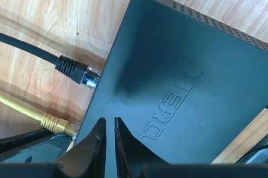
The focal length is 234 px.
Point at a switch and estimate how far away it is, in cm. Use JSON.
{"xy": [193, 93], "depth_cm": 14.3}
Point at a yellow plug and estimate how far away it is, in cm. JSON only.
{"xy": [58, 124], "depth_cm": 20.2}
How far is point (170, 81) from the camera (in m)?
0.143
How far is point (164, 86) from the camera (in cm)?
14.6
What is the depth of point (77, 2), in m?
0.158
